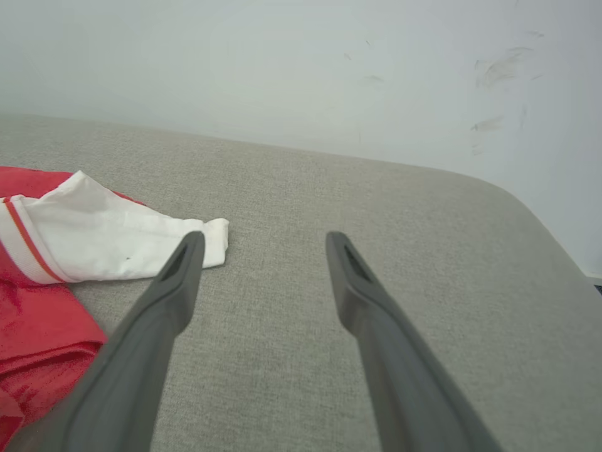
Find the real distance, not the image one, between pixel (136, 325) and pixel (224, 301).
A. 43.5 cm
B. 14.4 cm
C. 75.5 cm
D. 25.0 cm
B. 14.4 cm
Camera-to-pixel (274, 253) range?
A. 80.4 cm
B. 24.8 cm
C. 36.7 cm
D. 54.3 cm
B. 24.8 cm
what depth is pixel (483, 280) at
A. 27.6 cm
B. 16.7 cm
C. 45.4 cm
A. 27.6 cm
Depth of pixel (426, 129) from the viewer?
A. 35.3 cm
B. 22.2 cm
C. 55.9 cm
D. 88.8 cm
C. 55.9 cm
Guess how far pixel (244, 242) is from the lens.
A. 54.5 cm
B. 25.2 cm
B. 25.2 cm
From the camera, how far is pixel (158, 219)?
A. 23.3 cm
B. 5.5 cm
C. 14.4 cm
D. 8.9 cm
A. 23.3 cm
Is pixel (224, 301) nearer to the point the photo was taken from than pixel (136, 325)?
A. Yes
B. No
B. No
